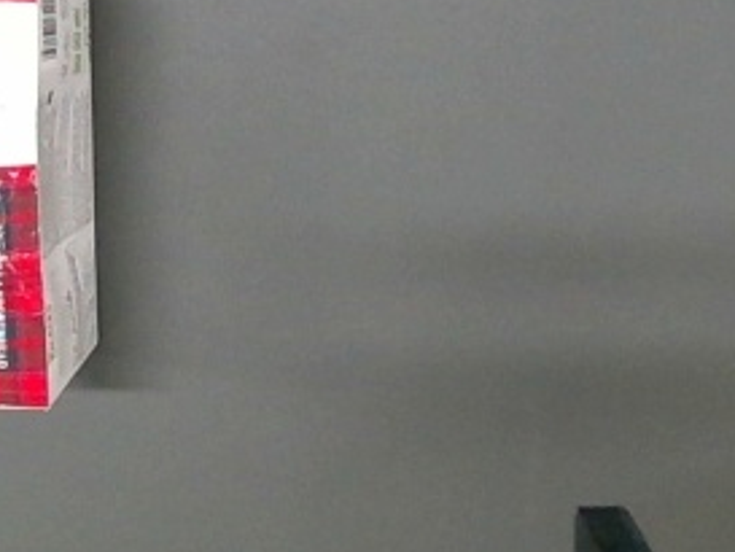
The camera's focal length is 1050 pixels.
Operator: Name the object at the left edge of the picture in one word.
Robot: Box
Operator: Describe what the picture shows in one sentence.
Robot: A red and white package with printed sides sits at the left edge of a plain grey surface, with a dark gripper tip showing at the bottom right.
Operator: Along the viewing direction, how far away is pixel (687,542)? Use centimetres. Tell me briefly.
Robot: About 62.3 cm from the camera.
Operator: Looking at this photo, what's the depth of pixel (550,378)? Use centimetres. Answer in a sentence.
Robot: The camera is 58.1 cm from pixel (550,378).
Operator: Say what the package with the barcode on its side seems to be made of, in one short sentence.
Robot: It seems to be made of thin cardboard.
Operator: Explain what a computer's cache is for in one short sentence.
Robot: A cache keeps frequently used data close at hand so it can be accessed faster.
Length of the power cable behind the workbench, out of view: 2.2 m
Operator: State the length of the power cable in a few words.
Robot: 2.2 m
Operator: Judging by depth only, is pixel (300,276) nearer to the viewer than the carton at (22,181)? Yes or no?
Robot: No.
